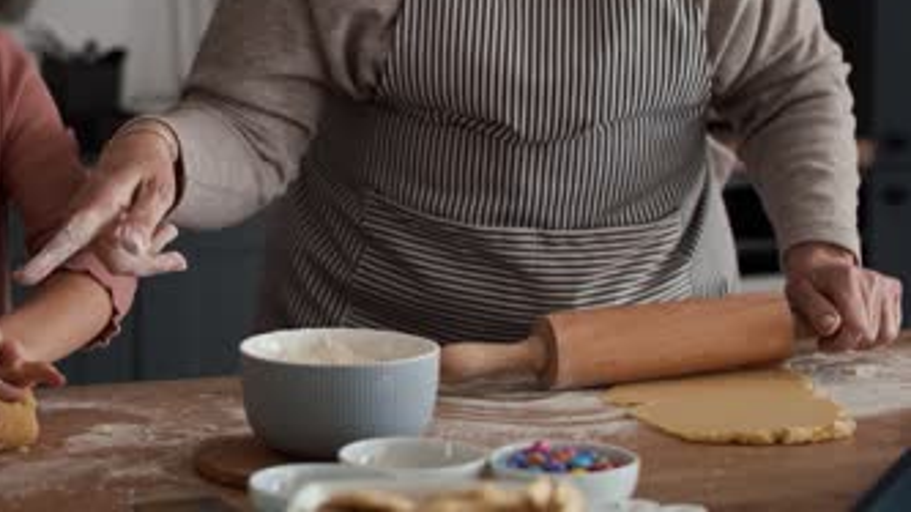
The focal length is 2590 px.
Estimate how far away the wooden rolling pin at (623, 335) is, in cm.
230.1
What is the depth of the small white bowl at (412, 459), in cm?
187.1
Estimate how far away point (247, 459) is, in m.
2.01
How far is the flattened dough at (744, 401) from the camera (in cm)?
220.4
